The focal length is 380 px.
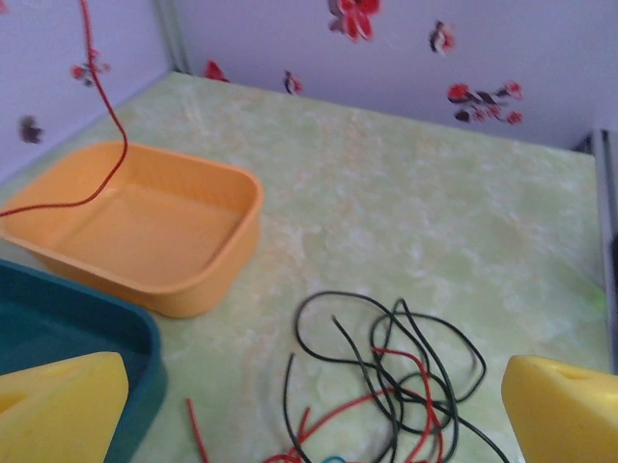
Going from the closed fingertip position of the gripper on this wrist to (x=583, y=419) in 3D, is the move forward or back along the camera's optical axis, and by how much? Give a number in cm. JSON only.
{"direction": "back", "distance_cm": 3.0}

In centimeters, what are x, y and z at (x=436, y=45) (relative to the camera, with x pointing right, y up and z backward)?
(18.8, 27.3, -55.5)

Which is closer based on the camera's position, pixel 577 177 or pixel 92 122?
pixel 577 177

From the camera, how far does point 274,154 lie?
52.3cm

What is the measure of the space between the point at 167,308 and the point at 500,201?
0.383m

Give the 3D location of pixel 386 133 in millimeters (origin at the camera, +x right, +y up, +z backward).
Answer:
(113, 142, -549)

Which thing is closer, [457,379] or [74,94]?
[457,379]

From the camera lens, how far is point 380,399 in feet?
0.980

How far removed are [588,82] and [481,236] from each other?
29.8 cm

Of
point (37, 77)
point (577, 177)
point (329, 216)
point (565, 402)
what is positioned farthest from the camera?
point (37, 77)

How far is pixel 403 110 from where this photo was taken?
643mm

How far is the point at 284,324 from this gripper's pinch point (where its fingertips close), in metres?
0.259

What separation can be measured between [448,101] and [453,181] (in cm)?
19.8

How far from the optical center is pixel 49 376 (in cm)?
7.6

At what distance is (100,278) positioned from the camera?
311mm

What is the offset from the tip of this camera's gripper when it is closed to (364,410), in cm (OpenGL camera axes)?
(4.2, -11.0, -19.9)

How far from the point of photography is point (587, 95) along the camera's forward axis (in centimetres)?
51.8

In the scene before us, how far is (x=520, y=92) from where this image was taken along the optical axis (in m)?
0.548

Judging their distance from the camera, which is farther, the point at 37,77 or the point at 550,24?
the point at 37,77

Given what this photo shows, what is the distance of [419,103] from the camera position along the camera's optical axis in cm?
62.2

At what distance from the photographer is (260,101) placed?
624mm

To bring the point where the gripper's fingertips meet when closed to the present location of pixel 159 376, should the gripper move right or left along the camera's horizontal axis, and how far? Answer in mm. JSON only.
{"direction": "left", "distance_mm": 109}

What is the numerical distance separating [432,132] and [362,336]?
342mm

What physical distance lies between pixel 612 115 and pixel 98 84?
77.6 centimetres

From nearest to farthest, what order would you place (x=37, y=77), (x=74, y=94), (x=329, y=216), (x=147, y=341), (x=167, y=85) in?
1. (x=147, y=341)
2. (x=329, y=216)
3. (x=37, y=77)
4. (x=74, y=94)
5. (x=167, y=85)

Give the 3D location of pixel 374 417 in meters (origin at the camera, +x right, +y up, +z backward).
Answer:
(0.050, -0.143, -0.290)

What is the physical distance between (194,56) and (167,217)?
0.456m
